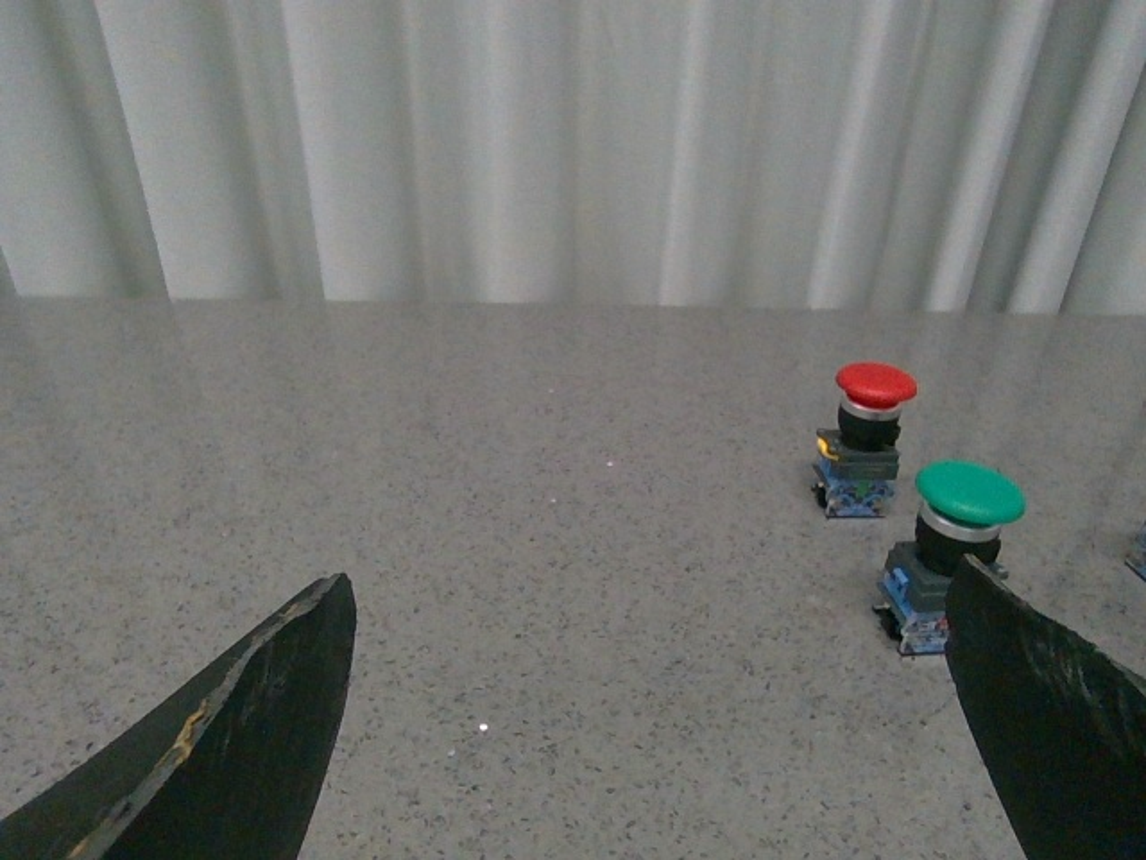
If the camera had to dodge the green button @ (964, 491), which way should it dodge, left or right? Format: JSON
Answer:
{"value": "left"}
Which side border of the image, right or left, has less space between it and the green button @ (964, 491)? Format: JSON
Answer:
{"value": "right"}
